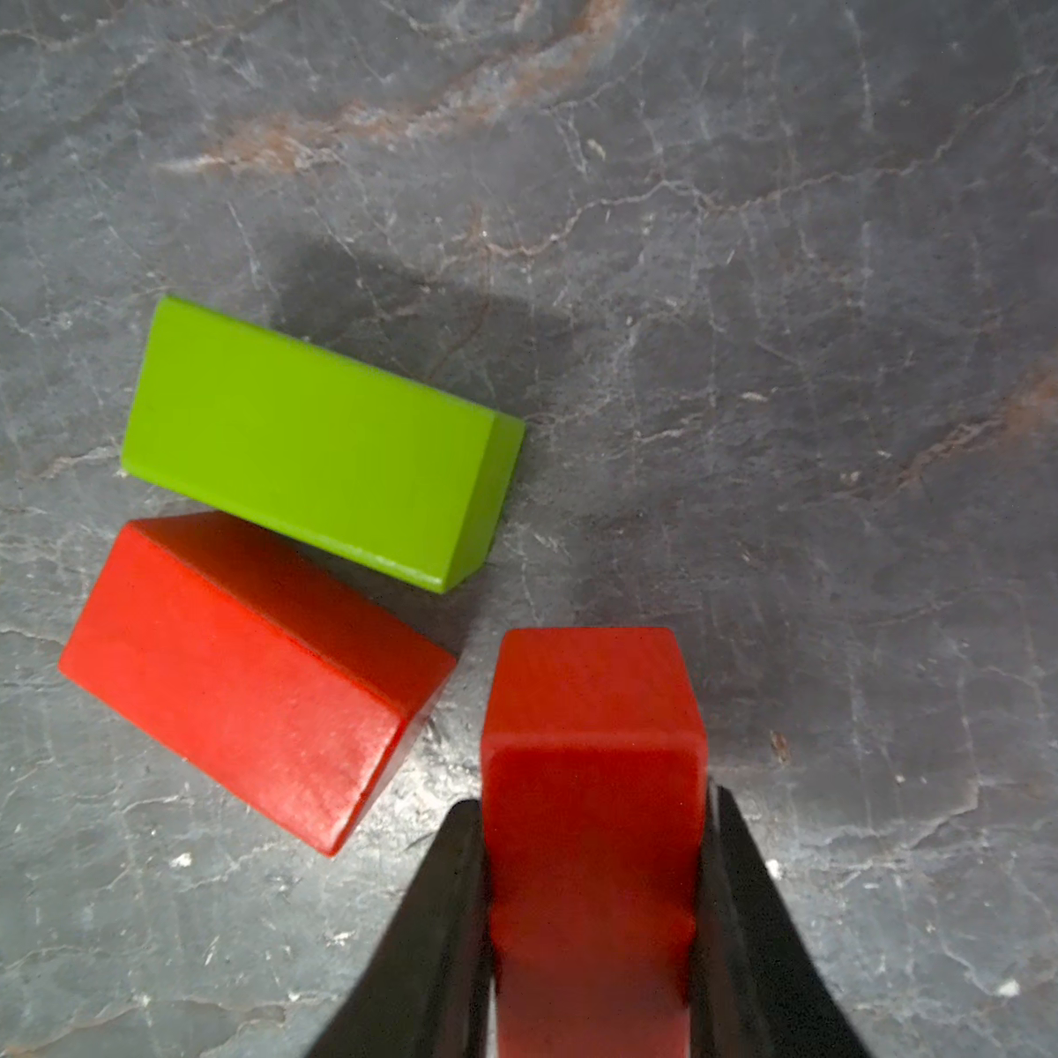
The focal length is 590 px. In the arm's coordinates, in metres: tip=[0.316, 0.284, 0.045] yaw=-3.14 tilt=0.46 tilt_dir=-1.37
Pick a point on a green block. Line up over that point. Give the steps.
Green block: at (339, 453)
Spot straight below the gripper: (573, 850)
Error right in the image ~ -0.040 m
Error up in the image ~ 0.059 m
Image right, in the arm's axes = (cos(yaw), sin(yaw)) = (cos(-3.14), sin(-3.14)) = (-1.000, -0.002)
Image up, in the arm's axes = (-sin(yaw), cos(yaw)) = (0.002, -1.000)
Move = error right * image right + error up * image up = -0.040 * (-1.000, -0.002) + 0.059 * (0.002, -1.000) = (0.040, -0.059) m
New position = tip + move = (0.316, 0.284) + (0.040, -0.059) = (0.356, 0.225) m
Length of the move = sqrt(0.040**2 + (-0.059)**2) = 0.071 m
Lined up to begin with (within 0.02 m)? 0.071 >= 0.02, so no
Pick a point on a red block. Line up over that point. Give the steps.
Red block: at (279, 681)
Spot straight below the gripper: (573, 850)
Error right in the image ~ -0.051 m
Error up in the image ~ 0.023 m
Image right, in the arm's axes = (cos(yaw), sin(yaw)) = (cos(-3.14), sin(-3.14)) = (-1.000, -0.002)
Image up, in the arm's axes = (-sin(yaw), cos(yaw)) = (0.002, -1.000)
Move = error right * image right + error up * image up = -0.051 * (-1.000, -0.002) + 0.023 * (0.002, -1.000) = (0.051, -0.023) m
New position = tip + move = (0.316, 0.284) + (0.051, -0.023) = (0.367, 0.261) m
Length of the move = sqrt(0.051**2 + (-0.023)**2) = 0.056 m
Lined up to begin with (within 0.02 m)? 0.056 >= 0.02, so no
